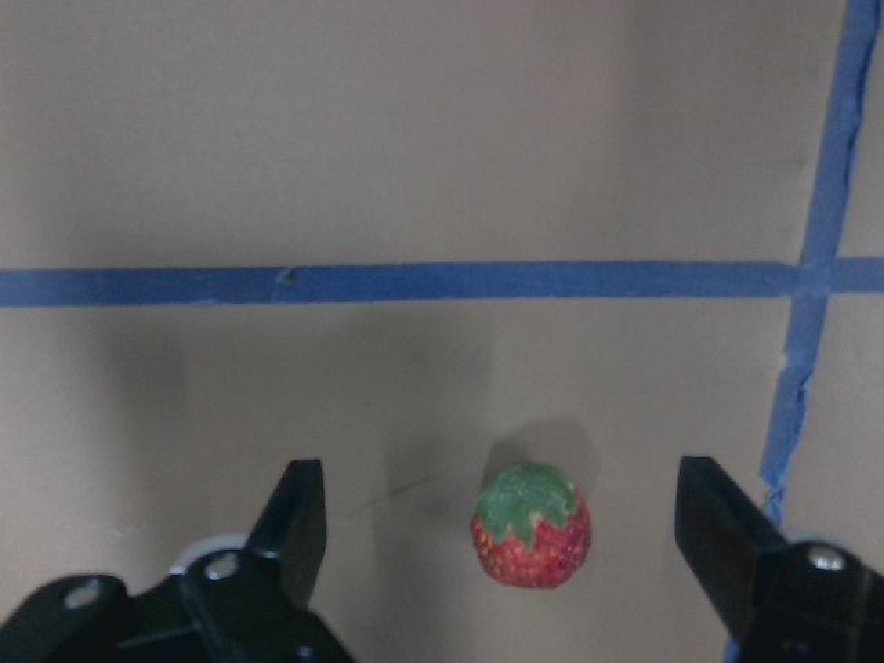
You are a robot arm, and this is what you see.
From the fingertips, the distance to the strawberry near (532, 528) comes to 1.3 centimetres.
